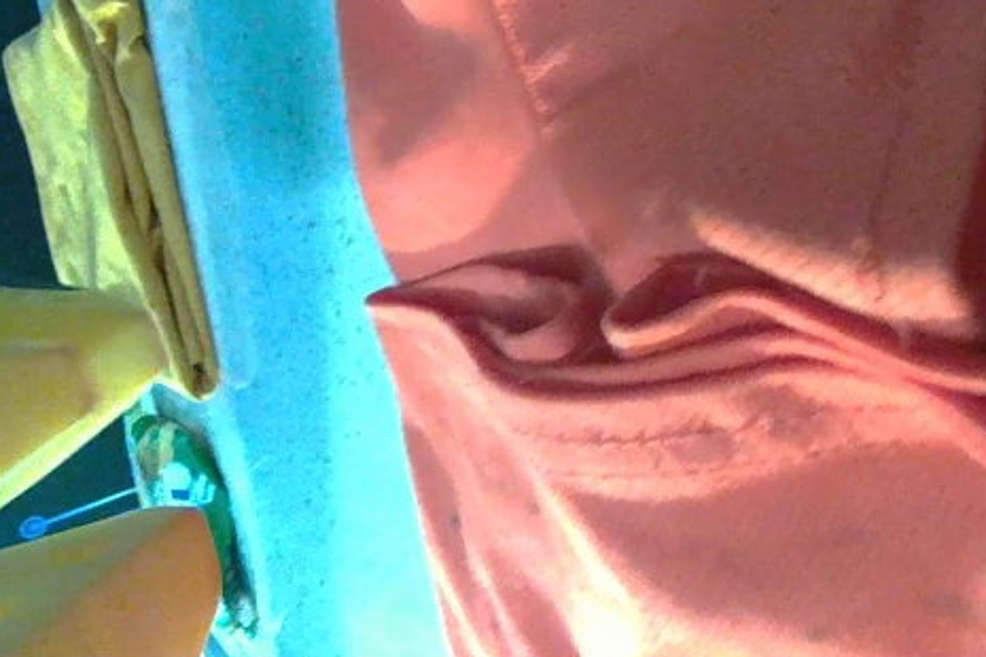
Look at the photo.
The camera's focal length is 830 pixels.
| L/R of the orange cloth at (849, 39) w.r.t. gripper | Right. |
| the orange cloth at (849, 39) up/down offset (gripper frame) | Up by 2.0 inches. |
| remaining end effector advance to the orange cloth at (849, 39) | 1.3 inches. |
